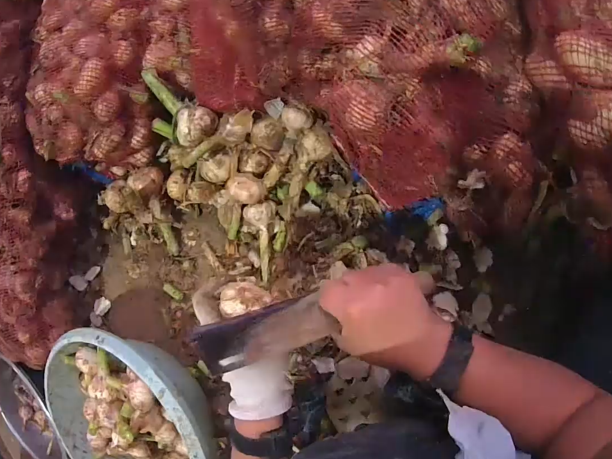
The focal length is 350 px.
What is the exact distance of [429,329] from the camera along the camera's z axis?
0.279 meters

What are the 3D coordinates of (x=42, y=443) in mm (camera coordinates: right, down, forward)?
(-707, 566, 590)

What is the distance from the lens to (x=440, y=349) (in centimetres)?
27.5

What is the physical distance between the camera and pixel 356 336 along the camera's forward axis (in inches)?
10.74

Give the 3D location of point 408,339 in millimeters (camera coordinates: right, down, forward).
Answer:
(89, 91, 274)

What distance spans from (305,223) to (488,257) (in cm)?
28.8

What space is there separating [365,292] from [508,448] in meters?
0.183

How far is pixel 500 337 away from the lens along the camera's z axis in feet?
1.503

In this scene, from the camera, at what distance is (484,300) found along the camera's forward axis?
1.545 ft

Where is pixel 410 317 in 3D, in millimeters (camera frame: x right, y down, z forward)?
(89, 72, 276)

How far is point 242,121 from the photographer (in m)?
0.454

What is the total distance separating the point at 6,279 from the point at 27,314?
8.0 centimetres

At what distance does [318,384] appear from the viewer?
0.451m

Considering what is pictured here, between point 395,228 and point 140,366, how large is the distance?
41.4 cm

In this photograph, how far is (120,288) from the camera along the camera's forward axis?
0.594 meters

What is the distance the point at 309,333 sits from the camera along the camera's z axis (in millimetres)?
289
